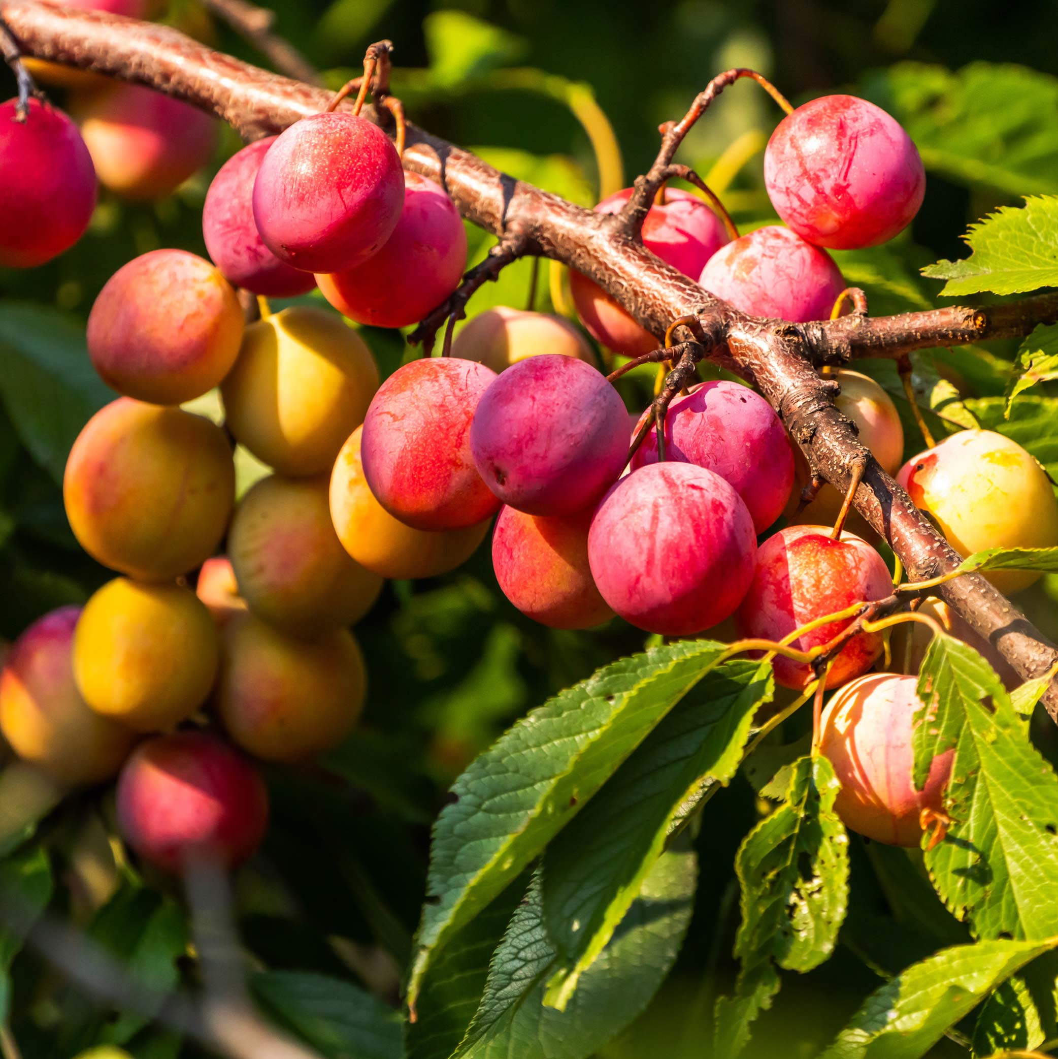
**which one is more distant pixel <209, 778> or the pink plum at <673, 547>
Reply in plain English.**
Farther: pixel <209, 778>

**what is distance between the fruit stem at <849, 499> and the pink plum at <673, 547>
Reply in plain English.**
Close to 1.3 inches.

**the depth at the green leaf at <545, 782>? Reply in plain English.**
Approximately 11.4 inches.

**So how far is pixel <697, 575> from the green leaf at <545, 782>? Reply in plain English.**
About 1.8 inches apart.

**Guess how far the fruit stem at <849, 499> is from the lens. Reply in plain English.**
Depth: 11.7 inches.

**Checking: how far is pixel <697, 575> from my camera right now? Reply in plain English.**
The depth is 11.6 inches.

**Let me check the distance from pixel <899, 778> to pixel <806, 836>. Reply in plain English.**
Straight line: 0.8 inches.

